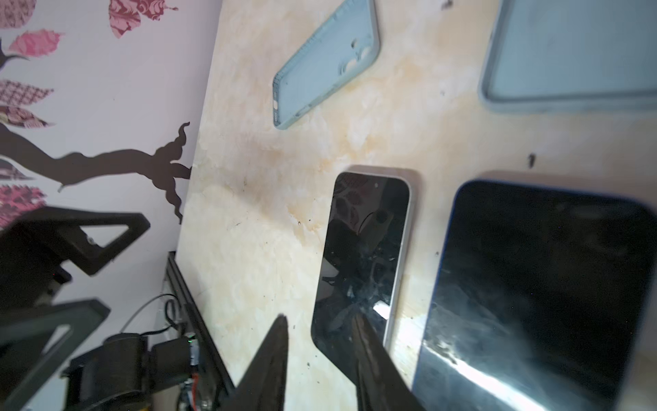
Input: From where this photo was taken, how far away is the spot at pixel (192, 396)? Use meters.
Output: 0.373m
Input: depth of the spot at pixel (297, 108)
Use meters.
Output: 0.267m
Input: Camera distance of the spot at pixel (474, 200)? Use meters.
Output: 0.128m
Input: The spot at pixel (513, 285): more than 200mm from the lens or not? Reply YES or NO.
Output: NO
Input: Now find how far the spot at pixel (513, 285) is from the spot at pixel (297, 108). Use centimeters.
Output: 24.0cm
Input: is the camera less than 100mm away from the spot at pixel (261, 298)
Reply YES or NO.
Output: NO
